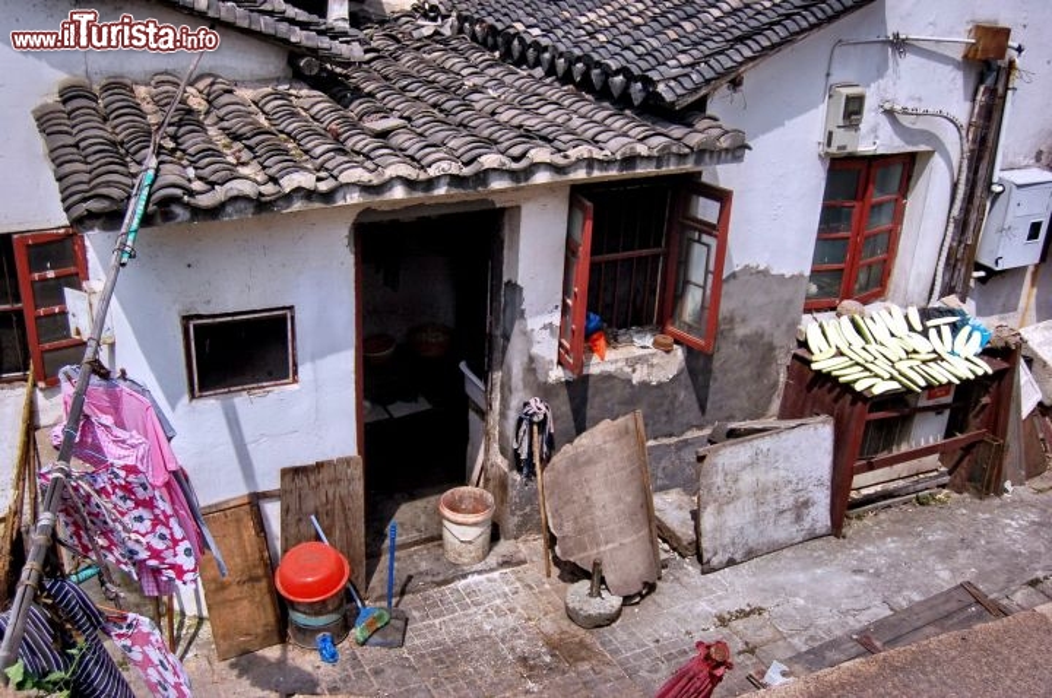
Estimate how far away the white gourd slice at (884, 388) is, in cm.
1019.9
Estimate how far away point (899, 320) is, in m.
11.371
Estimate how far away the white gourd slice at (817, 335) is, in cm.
1106.6
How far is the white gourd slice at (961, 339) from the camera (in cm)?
1118.0
